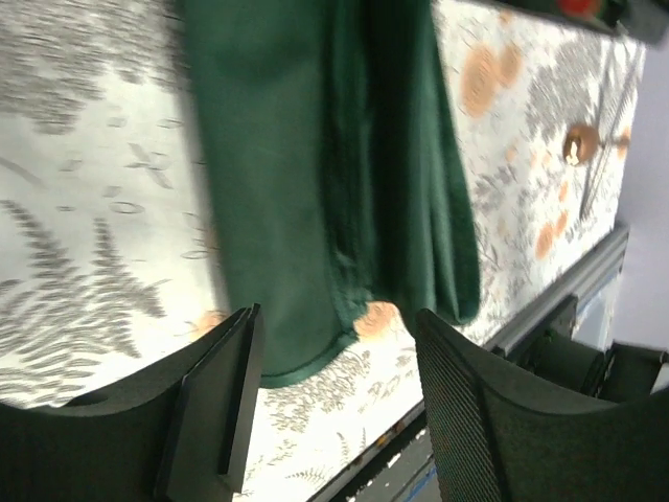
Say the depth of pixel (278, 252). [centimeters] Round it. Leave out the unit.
21

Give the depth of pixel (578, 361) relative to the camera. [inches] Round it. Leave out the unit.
18

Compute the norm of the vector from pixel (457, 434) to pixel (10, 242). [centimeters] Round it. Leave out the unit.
15

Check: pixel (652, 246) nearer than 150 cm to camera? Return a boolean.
true

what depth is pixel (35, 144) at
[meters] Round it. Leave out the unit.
0.14

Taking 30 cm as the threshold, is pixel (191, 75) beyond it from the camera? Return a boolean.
false

